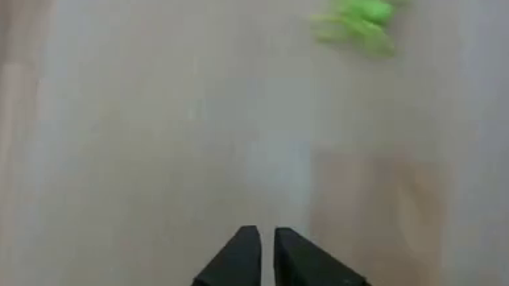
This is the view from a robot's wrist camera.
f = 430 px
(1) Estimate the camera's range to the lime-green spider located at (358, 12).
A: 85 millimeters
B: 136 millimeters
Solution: B
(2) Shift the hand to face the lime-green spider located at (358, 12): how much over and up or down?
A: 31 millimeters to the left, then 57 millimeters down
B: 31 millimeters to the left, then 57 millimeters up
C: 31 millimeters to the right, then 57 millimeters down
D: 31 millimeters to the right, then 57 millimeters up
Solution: D
